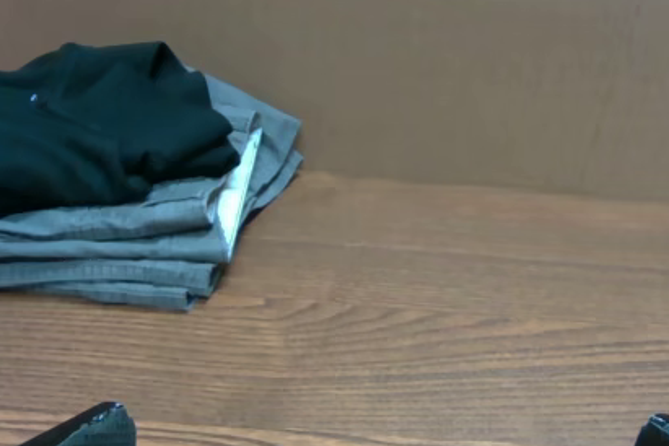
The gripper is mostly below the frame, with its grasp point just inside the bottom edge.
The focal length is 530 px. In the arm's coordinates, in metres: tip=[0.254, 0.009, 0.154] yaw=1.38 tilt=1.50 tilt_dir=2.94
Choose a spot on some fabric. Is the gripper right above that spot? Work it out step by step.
Fabric: at (64, 132)
Spot straight below the gripper: below the image
Offset right in the image ~ -0.235 m
Offset up in the image ~ 0.314 m
Image right, in the arm's axes = (cos(yaw), sin(yaw)) = (cos(1.38), sin(1.38)) = (0.190, 0.982)
Image up, in the arm's axes = (-sin(yaw), cos(yaw)) = (-0.982, 0.190)
Move = offset right * image right + offset up * image up = -0.235 * (0.190, 0.982) + 0.314 * (-0.982, 0.190) = (-0.353, -0.171) m
Target = tip + move = (0.254, 0.009) + (-0.353, -0.171) = (-0.099, -0.162) m
Distance to move = sqrt((-0.353)**2 + (-0.171)**2) = 0.392 m
Lined up (within 0.02 m)? 0.392 >= 0.02, so no
